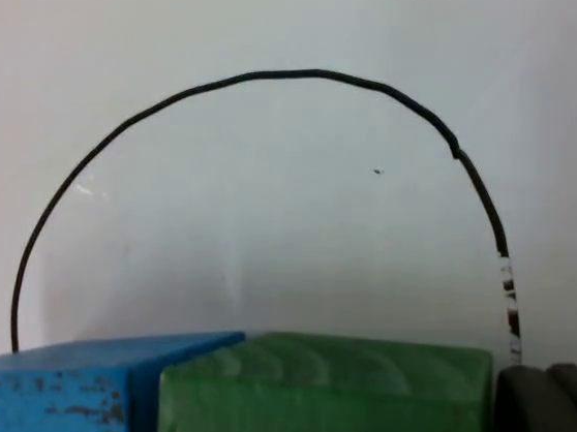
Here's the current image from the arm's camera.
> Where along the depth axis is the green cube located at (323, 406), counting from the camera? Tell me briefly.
It's 0.089 m away.
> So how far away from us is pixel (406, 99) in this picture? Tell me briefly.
It's about 0.137 m away.
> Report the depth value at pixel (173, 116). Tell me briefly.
The depth is 0.157 m.
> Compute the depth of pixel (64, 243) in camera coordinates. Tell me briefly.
Somewhere near 0.164 m.
